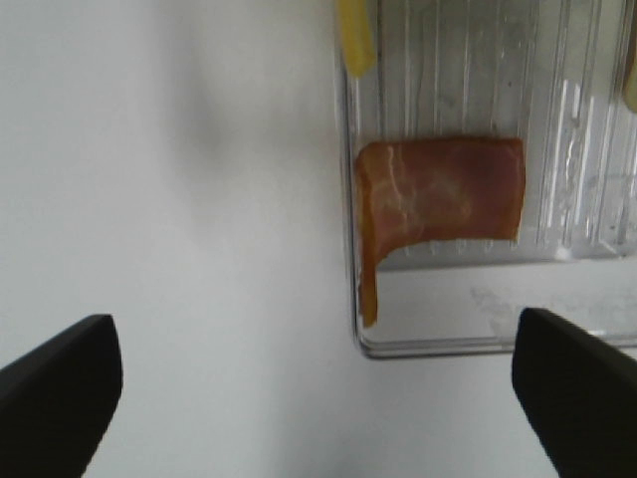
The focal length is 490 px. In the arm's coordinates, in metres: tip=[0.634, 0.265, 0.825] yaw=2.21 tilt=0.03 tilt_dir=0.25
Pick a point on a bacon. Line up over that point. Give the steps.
Bacon: pixel (438, 197)
Going straight down, the gripper lands at: (316, 207)
Error right in the picture ≈ 0.050 m
Error up in the picture ≈ 0.008 m
Picture right, in the arm's axes = (cos(yaw), sin(yaw)) = (cos(2.21), sin(2.21)) = (-0.597, 0.803)
Picture up, in the arm's axes = (-sin(yaw), cos(yaw)) = (-0.803, -0.597)
Move = error right * picture right + error up * picture up = 0.050 * (-0.597, 0.803) + 0.008 * (-0.803, -0.597) = (-0.036, 0.035) m
Target = tip + move = (0.634, 0.265) + (-0.036, 0.035) = (0.598, 0.300) m
Distance to move = sqrt((-0.036)^2 + 0.035^2) = 0.050 m
Lined up before moving (within 0.02 m)? 0.050 >= 0.02, so no
